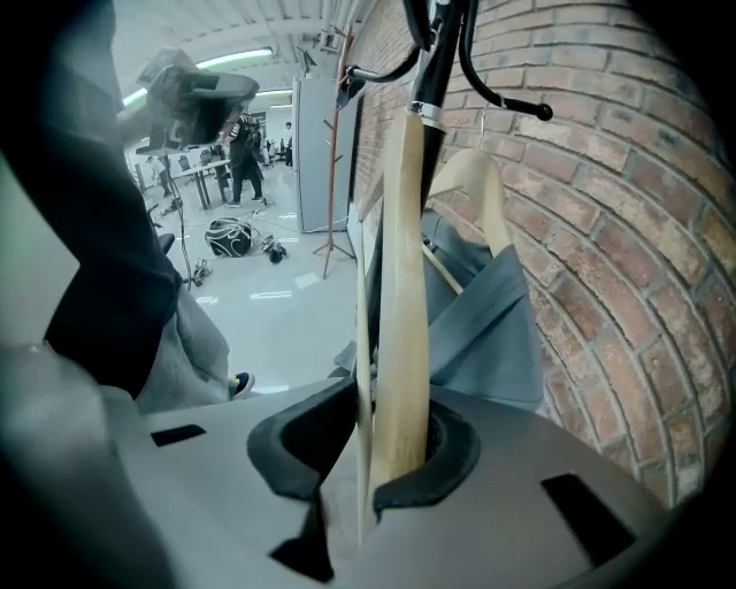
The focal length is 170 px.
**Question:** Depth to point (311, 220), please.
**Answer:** Maybe 1.768m.

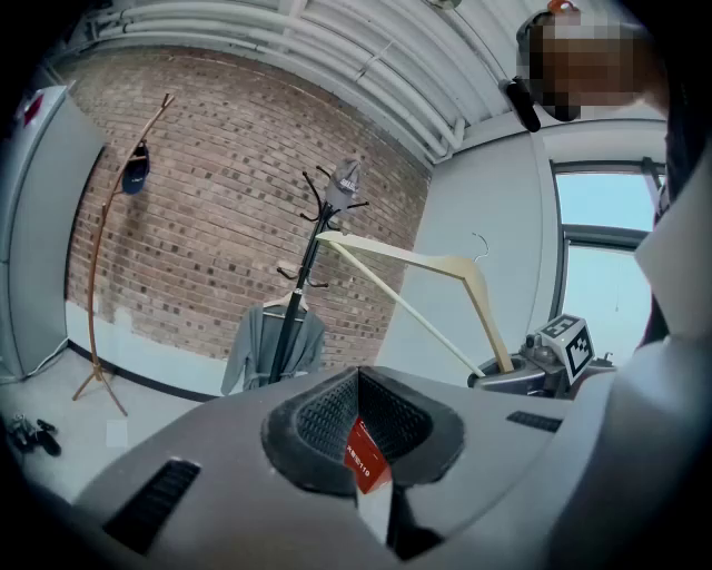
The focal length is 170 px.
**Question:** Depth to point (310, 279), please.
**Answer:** Maybe 1.131m.

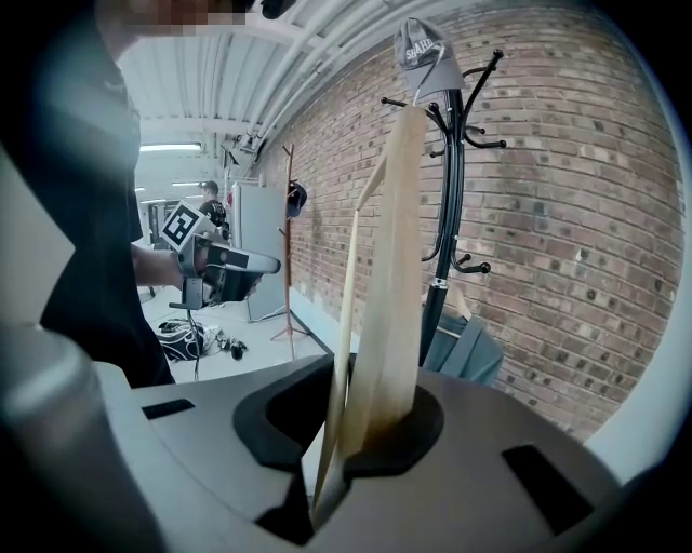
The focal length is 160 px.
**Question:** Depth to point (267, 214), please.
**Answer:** Maybe 1.581m.

